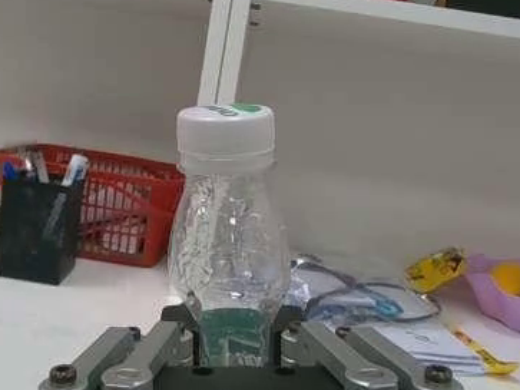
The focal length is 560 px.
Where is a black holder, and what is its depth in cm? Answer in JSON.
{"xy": [39, 212], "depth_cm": 58.4}
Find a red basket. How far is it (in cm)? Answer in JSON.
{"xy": [131, 195], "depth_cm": 66.0}
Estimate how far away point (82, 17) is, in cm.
81.7
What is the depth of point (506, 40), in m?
0.572
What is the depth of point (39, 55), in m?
0.830
